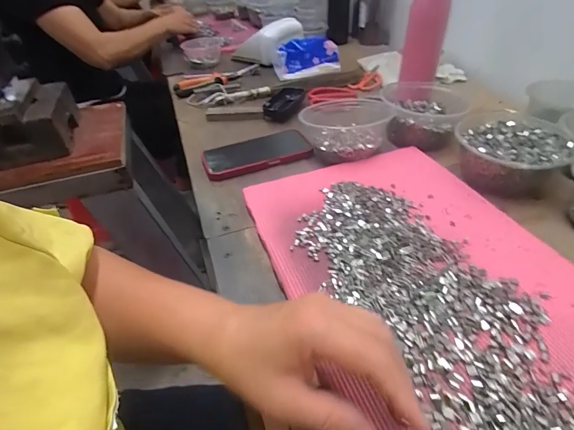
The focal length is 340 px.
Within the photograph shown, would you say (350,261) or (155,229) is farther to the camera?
(155,229)

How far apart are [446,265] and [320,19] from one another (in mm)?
1002

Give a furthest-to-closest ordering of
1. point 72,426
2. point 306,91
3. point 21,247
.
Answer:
point 306,91
point 21,247
point 72,426

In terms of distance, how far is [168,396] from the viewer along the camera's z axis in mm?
427

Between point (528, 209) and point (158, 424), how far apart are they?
19.59 inches

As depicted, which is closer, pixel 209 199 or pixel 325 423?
pixel 325 423

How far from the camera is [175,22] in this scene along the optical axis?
1082mm

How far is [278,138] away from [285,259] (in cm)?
26.2

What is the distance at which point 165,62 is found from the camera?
3.528ft

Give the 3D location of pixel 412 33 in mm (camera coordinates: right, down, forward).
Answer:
(215, -309, 583)

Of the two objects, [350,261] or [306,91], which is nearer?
[350,261]

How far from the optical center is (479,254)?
34.8 cm

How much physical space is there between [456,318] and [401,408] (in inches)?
5.64

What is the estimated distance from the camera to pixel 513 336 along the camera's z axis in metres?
0.278

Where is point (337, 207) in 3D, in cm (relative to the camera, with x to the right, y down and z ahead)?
(6.0, -0.9, 40.7)

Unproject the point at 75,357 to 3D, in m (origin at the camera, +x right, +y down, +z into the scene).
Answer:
(-0.129, 0.086, 0.208)

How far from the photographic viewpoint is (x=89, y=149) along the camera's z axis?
26.20 inches

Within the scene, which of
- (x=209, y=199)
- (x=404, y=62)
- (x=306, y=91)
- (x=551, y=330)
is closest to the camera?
(x=551, y=330)

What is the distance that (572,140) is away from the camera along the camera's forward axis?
0.415 m

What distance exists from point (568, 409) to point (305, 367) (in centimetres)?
19.5

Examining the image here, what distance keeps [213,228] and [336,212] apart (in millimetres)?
152

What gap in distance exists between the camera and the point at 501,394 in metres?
0.245

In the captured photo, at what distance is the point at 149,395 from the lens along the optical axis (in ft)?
1.385
